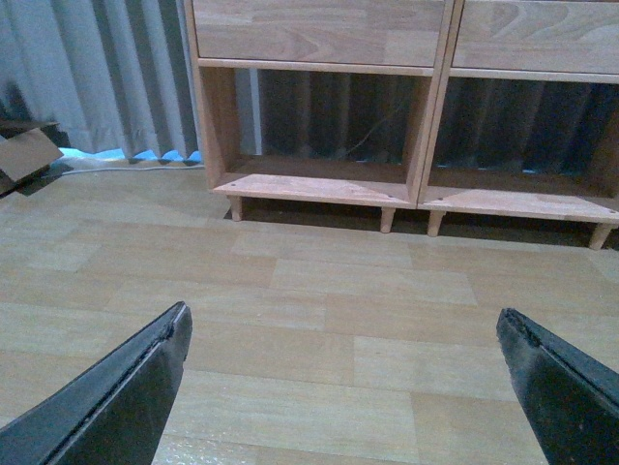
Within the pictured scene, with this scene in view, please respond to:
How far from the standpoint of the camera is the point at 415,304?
35.16 inches

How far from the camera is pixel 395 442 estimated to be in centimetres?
61.1

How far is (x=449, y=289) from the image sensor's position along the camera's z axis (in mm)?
945

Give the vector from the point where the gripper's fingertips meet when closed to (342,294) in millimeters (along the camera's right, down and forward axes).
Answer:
(72, 111, 818)

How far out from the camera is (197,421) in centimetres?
63.0

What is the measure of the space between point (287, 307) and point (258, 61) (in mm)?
576

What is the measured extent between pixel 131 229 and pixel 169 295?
1.166ft

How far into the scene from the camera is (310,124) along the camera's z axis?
130.7 centimetres

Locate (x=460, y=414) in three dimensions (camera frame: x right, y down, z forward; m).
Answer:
(0.260, 0.300, 0.655)

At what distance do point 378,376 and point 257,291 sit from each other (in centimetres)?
34.7

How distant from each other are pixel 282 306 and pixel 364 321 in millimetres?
184

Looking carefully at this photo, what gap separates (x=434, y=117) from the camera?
928 mm

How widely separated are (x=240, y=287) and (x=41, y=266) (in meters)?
0.517

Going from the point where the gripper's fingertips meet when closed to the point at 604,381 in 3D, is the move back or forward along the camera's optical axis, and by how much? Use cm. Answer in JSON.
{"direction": "back", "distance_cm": 2.9}

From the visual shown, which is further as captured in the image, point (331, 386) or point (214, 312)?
point (214, 312)

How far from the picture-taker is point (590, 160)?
4.072 feet

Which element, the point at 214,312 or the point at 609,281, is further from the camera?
the point at 609,281

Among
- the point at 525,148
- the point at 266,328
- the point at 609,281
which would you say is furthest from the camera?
the point at 525,148

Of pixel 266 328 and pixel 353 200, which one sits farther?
pixel 353 200

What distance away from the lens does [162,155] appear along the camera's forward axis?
1.532 m

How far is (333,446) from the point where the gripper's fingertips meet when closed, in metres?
0.587

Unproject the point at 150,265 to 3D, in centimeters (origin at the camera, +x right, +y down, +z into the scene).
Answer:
(-40.7, 7.1, 98.7)

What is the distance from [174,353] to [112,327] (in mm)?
823

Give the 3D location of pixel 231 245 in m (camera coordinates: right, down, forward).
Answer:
(-0.217, 0.021, 1.083)

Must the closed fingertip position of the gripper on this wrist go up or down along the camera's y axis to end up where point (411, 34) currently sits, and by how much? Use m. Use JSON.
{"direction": "up", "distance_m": 0.465}

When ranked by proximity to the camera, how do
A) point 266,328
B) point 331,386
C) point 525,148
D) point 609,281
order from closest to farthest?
point 331,386 < point 266,328 < point 609,281 < point 525,148

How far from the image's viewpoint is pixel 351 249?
1082mm
